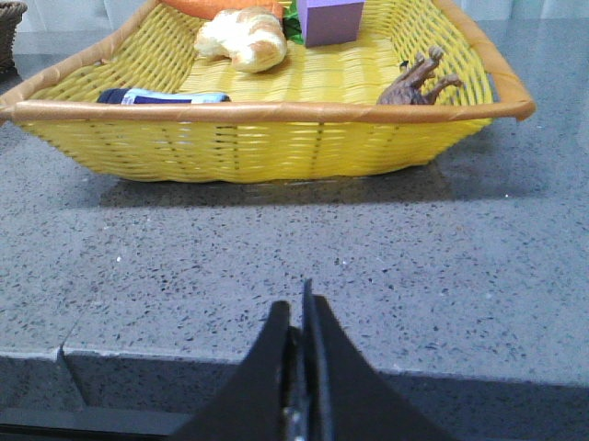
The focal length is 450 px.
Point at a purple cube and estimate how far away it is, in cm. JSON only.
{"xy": [329, 22], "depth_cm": 48.1}
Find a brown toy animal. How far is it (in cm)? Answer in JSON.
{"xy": [403, 91], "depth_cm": 28.5}
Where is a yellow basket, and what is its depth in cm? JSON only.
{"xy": [301, 119], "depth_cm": 23.4}
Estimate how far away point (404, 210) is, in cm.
26.2
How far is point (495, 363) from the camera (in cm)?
17.4
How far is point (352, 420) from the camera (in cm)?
6.5
